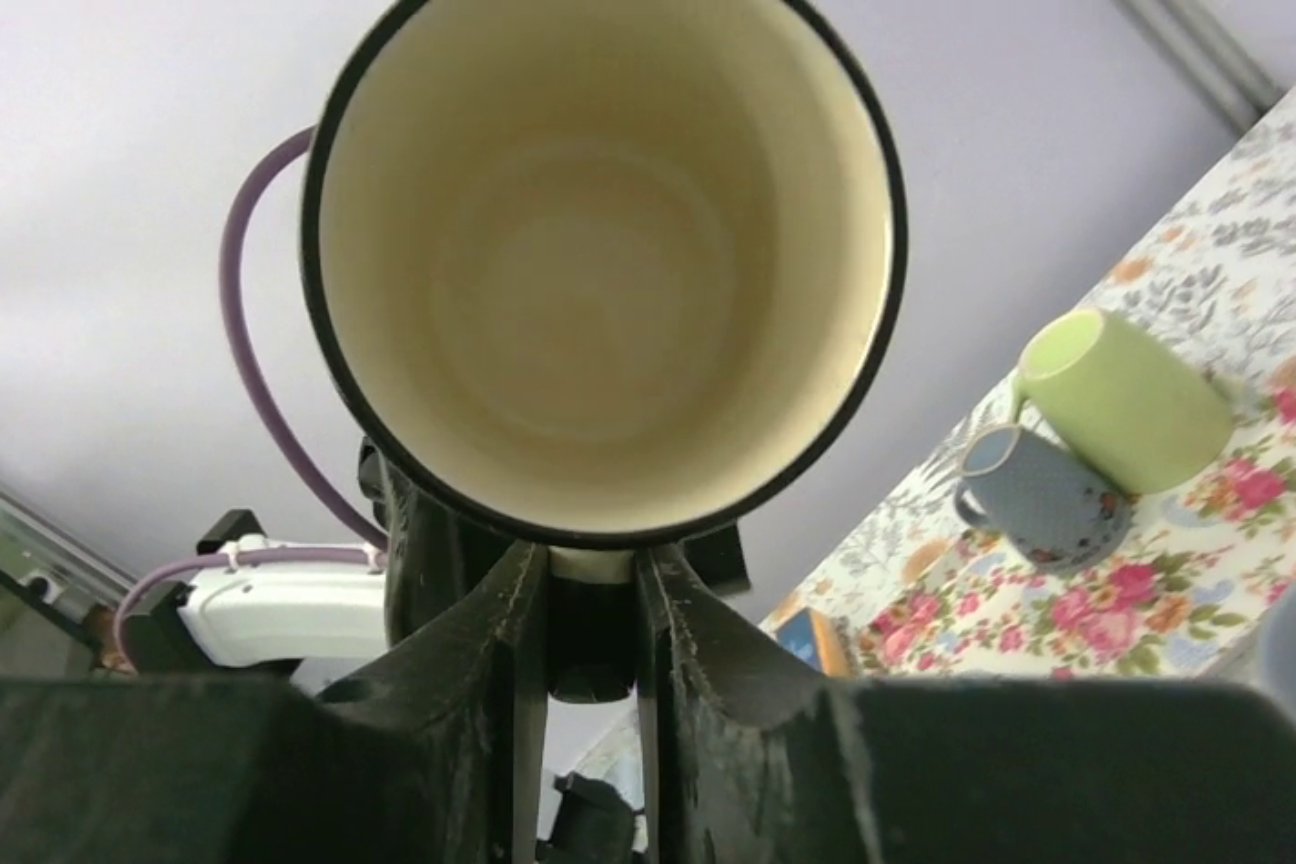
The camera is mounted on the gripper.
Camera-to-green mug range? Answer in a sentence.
It's roughly 456 mm from the lens.
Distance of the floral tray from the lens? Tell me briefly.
430 mm from the camera.
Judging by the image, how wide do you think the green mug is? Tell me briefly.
80 mm wide.
